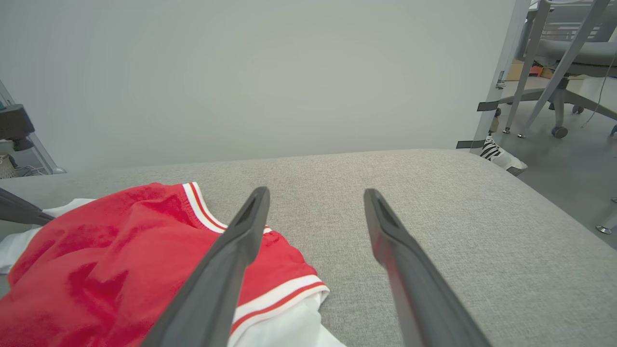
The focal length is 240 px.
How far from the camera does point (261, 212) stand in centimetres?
9.5

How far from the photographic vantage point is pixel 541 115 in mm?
1502

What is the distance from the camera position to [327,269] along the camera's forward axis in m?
0.200

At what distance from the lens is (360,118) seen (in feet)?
1.798

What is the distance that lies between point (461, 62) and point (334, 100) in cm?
26.7

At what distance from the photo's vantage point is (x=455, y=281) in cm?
18.7

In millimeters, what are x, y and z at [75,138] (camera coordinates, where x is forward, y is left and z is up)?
(627, 640, 100)

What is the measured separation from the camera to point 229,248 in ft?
0.247

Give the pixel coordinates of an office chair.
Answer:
(569, 48)

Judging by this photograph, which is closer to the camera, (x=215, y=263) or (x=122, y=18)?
(x=215, y=263)

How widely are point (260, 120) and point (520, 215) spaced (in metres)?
0.501

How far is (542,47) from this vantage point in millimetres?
1215

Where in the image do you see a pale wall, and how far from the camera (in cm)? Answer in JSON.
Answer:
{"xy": [241, 72], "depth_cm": 50.9}

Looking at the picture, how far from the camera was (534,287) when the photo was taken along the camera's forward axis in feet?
0.588

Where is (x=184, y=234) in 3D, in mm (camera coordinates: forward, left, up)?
(193, 101, -50)

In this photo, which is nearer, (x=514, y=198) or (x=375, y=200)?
(x=375, y=200)

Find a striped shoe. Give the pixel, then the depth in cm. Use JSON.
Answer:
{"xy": [502, 156], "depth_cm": 71.9}

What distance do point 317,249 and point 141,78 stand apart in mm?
576

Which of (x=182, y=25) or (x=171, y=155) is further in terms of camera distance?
(x=171, y=155)

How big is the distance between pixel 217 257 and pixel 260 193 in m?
0.034
